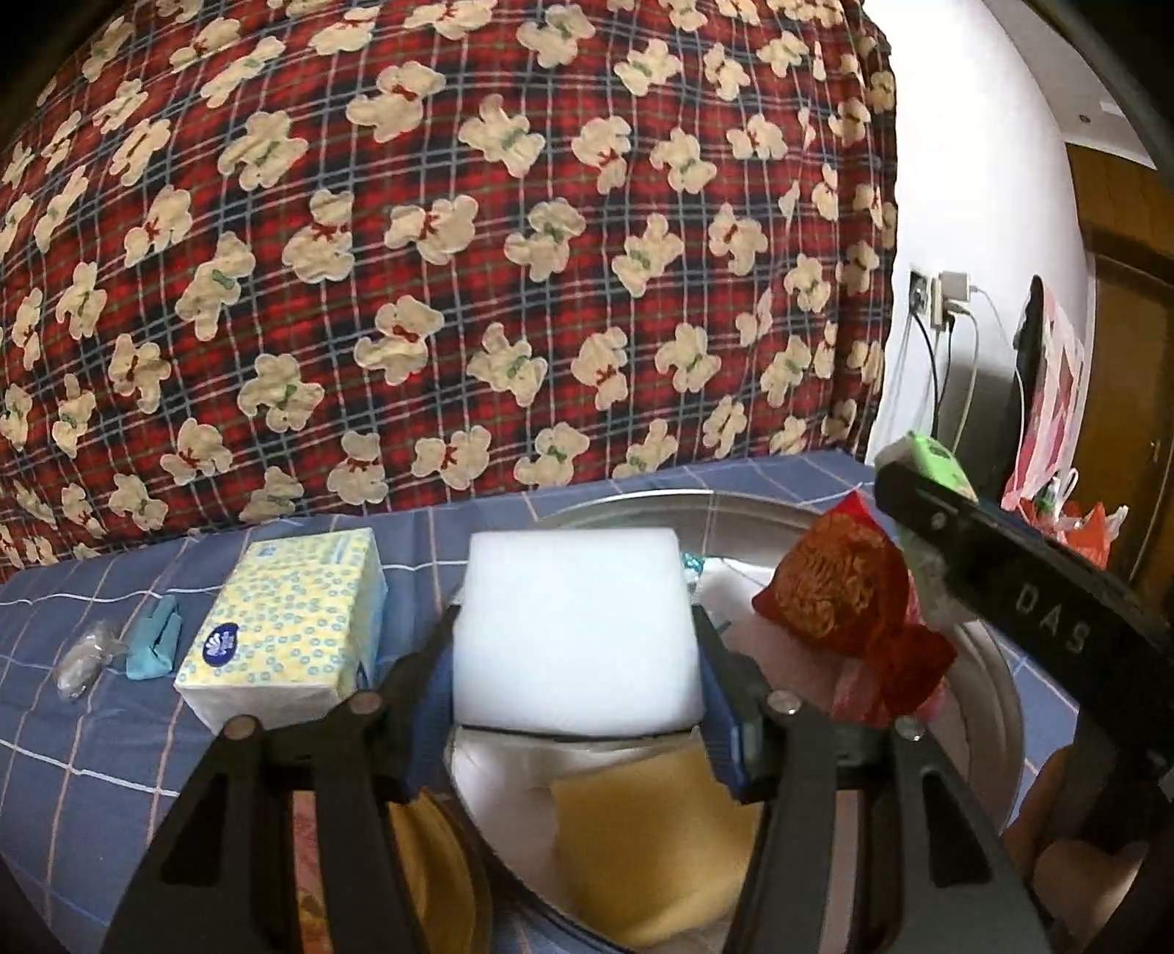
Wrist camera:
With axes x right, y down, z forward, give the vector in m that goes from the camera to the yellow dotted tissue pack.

[-0.131, 0.063, 0.167]

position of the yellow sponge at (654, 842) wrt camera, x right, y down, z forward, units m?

[0.024, 0.104, 0.106]

